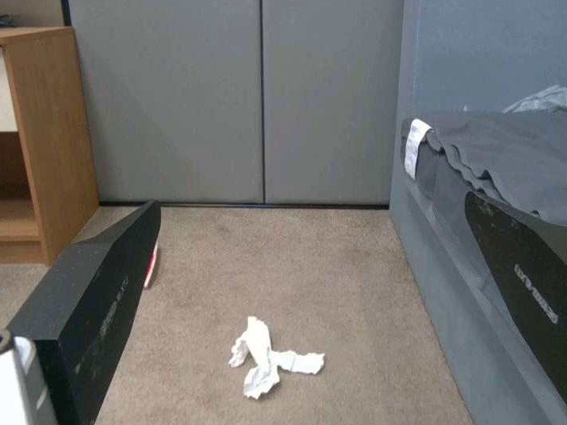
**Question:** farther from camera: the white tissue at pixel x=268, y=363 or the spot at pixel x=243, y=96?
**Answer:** The spot at pixel x=243, y=96 sits farther back.

